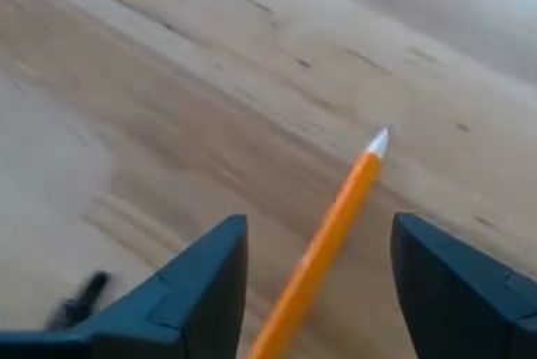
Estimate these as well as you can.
Ignoring sideways offset, the orange pencil is ahead of the fingertips along the gripper's pointing direction by 1.2 cm.
For the fingers to line up with the orange pencil, the hand should shift 0.7 cm to the left.
Aligning the fingers with the orange pencil, as seen in the wrist camera, takes a vertical move of 3.7 cm down.
